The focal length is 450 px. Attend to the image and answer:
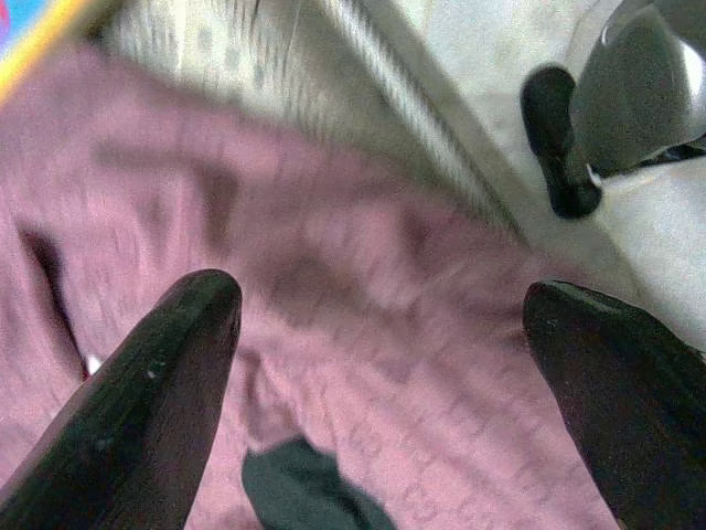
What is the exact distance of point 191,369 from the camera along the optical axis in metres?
0.071

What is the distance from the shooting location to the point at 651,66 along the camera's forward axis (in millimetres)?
207

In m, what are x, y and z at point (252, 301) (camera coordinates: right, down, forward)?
(-0.029, 0.010, 0.125)

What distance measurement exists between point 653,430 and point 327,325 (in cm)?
8.1

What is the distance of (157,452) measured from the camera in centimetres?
6.2

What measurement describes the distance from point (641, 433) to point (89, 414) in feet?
0.252

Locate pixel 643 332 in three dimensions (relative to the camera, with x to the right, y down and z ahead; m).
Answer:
(0.046, 0.011, 0.072)

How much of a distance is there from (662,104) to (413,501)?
0.678ft

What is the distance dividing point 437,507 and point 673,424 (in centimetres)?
11.5

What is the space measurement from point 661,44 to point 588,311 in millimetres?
185

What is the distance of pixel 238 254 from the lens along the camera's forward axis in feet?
0.426

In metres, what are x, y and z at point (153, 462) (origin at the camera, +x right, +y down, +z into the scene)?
(-0.028, 0.027, 0.062)

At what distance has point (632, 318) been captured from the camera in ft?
0.249

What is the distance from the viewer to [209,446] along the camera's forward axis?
83 mm

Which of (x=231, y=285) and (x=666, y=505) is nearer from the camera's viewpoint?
(x=666, y=505)

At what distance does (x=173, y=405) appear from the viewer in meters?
0.066

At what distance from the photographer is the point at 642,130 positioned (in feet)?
0.757

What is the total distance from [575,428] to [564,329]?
0.060ft

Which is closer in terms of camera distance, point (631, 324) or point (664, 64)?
point (631, 324)

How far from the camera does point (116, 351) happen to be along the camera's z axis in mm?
69

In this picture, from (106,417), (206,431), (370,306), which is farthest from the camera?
(370,306)

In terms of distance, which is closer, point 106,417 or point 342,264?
point 106,417

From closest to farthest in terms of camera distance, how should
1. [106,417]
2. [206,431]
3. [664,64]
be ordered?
[106,417] → [206,431] → [664,64]
